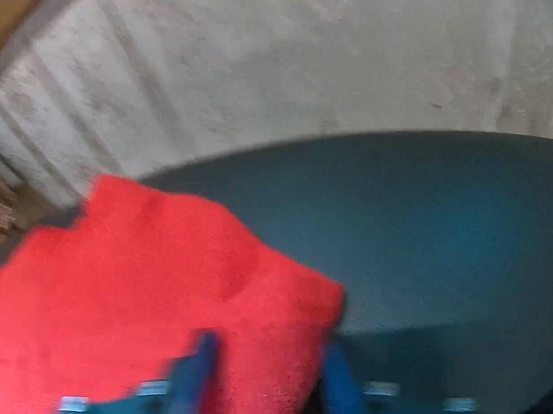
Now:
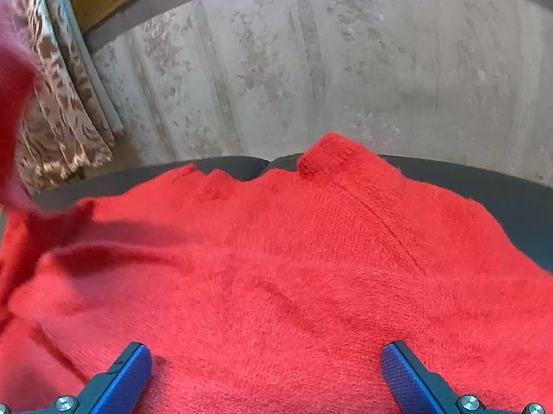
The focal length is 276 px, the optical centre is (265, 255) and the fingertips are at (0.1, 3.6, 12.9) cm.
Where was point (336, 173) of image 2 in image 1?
[106, 222]
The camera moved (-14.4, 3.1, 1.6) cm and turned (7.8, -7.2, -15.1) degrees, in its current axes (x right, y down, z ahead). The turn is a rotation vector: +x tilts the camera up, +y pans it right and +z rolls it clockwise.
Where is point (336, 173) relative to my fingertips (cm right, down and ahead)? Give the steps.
Match in image 1: (106, 222)
Lens distortion: too large to triangulate
Depth ≈ 19.6 cm
Right of the camera ≈ 5.4 cm
Down from the camera ≈ -6.2 cm
From the fingertips = (right, down, depth) - fingertips = (5.4, -6.2, 19.6) - (0.1, 3.6, 12.9) = (5.3, -9.8, 6.7) cm
Would the fingertips close on that exact spot? no
